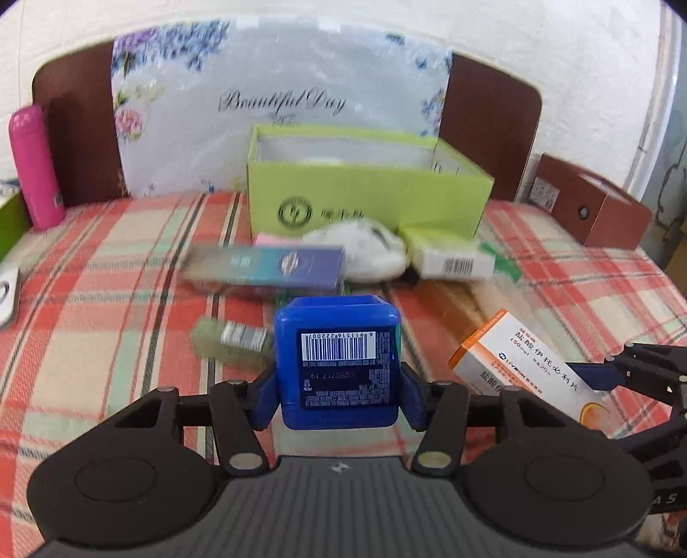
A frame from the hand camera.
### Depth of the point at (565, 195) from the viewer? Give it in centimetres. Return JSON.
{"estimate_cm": 46.7}

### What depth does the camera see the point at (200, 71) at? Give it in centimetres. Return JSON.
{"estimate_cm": 31.3}

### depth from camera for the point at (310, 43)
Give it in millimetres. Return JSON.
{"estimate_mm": 322}

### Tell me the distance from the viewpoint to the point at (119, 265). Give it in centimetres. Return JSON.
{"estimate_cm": 27.8}

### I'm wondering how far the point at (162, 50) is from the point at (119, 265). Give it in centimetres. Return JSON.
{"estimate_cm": 28.5}

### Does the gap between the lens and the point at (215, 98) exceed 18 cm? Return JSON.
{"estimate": true}

